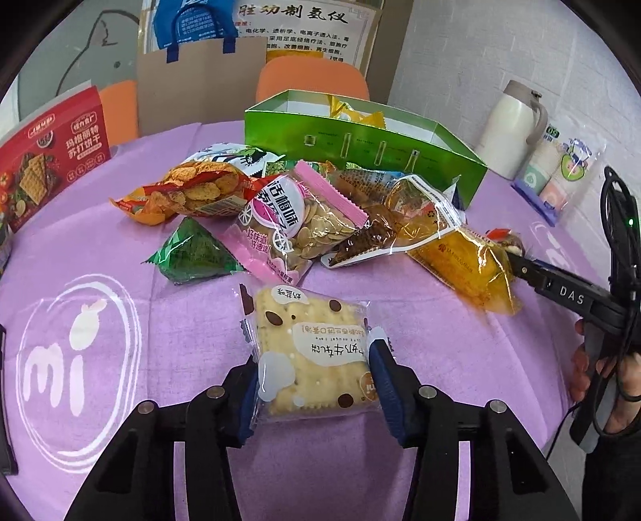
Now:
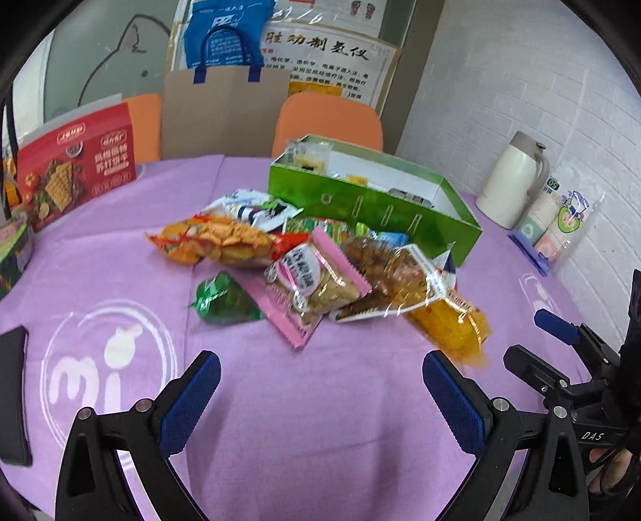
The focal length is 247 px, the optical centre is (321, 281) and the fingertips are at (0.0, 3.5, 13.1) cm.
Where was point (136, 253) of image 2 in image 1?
[106, 225]
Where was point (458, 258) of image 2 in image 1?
[464, 199]
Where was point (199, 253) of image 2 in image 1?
[164, 206]
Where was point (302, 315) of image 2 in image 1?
[285, 258]
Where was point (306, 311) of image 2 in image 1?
[290, 253]
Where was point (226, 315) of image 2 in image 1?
[194, 269]
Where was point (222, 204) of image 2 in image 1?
[194, 158]
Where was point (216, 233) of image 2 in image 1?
[180, 177]
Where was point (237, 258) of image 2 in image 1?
[203, 200]
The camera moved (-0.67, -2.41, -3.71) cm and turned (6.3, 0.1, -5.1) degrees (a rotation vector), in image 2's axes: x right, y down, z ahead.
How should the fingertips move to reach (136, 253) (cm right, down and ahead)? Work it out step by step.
Match in image 1: (106, 225)
Lens distortion: too large to triangulate
Depth by eye ≈ 21.0 cm
Right of the camera ≈ -19.9 cm
Down from the camera ≈ -3.1 cm
Offset = (right, down, depth) − fingertips = (-19.9, -3.1, 21.0) − (0.0, 3.5, 13.1) = (-19.9, -6.6, 7.9) cm
Is that point where the fingertips would close? no
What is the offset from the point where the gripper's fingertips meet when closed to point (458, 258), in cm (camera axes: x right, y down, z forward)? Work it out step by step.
Match in image 1: (464, 199)
Lens distortion: too large to triangulate
Depth by eye ≈ 29.9 cm
Right of the camera ≈ 18.7 cm
Down from the camera ≈ -3.2 cm
Offset = (right, down, depth) − fingertips = (18.7, -3.2, 29.9) − (0.0, 3.5, 13.1) = (18.7, -6.7, 16.8) cm
Is that point where the fingertips would close? no
